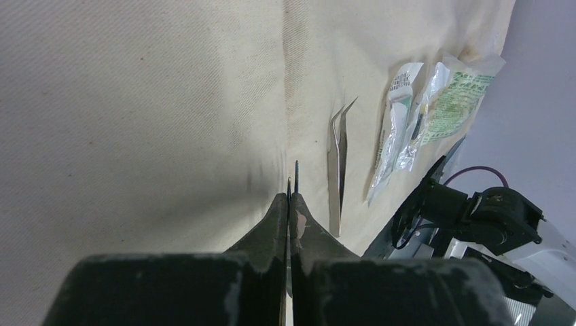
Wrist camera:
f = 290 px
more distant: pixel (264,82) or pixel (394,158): pixel (394,158)
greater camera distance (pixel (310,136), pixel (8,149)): pixel (310,136)
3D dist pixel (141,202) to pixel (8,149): 3.8cm
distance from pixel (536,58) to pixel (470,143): 21.6cm
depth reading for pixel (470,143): 70.4cm
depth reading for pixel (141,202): 9.9cm
